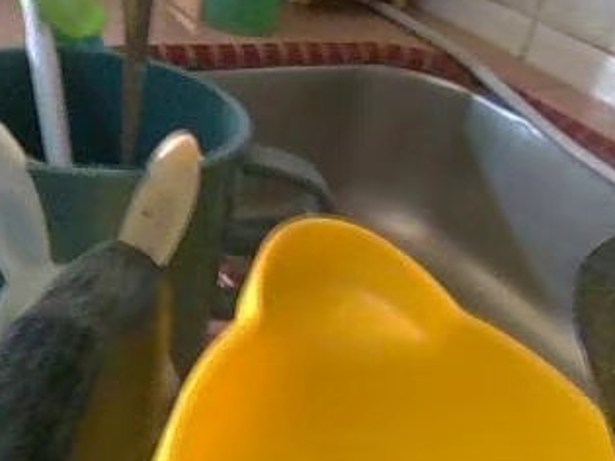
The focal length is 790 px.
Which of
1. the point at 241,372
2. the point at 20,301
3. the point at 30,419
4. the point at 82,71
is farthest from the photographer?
the point at 82,71

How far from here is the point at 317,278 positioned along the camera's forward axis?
18.1 centimetres

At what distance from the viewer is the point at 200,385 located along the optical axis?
145 millimetres

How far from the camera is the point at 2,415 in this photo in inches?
2.45

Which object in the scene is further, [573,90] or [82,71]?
[573,90]

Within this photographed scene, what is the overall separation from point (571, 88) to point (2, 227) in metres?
0.536

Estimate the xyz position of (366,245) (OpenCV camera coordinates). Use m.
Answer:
(0.014, 0.003, 0.186)

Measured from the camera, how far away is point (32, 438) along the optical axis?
2.40 inches

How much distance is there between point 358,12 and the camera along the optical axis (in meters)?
0.683

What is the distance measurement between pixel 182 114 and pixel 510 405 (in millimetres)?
131

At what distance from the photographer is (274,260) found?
17.2 cm

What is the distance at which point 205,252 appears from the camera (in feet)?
0.681

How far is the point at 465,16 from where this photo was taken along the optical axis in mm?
712

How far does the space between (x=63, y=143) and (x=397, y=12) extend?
1.669 feet

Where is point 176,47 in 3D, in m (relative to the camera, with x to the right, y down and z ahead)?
(-0.088, -0.123, 0.534)

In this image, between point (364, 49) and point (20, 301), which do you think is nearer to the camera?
point (20, 301)

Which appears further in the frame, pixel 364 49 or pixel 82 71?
pixel 364 49

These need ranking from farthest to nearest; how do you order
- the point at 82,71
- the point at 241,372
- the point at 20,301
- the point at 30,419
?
the point at 82,71 → the point at 20,301 → the point at 241,372 → the point at 30,419

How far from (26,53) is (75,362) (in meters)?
0.184

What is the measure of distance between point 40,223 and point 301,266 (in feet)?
0.201

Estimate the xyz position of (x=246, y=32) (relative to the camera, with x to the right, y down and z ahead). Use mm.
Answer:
(-44, -146, 581)

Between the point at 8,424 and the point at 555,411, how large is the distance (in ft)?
0.467

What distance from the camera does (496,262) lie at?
1.982ft
